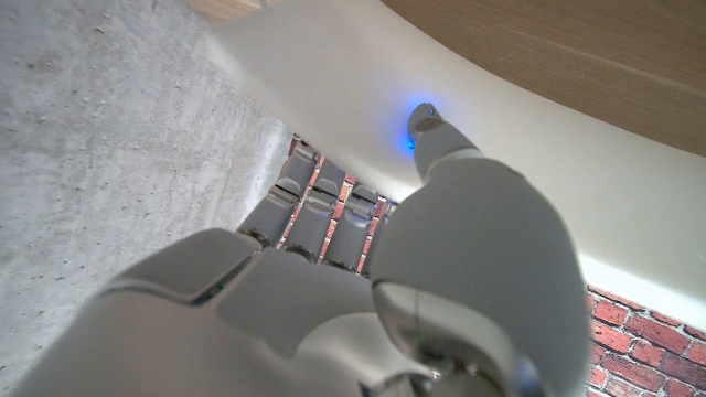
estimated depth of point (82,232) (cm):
44
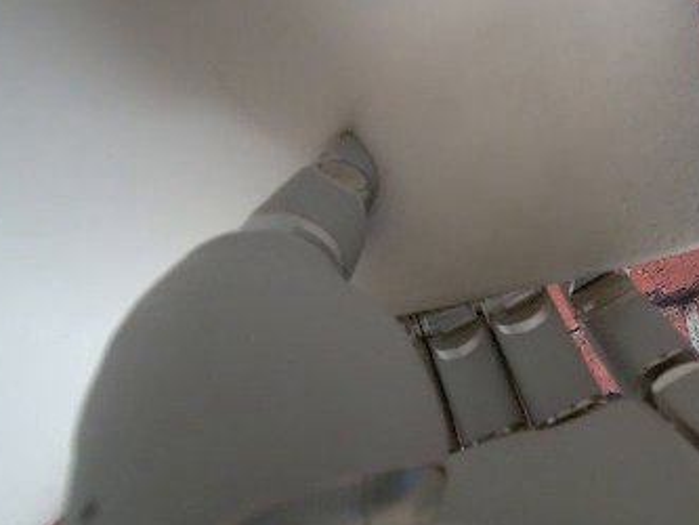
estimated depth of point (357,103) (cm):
13
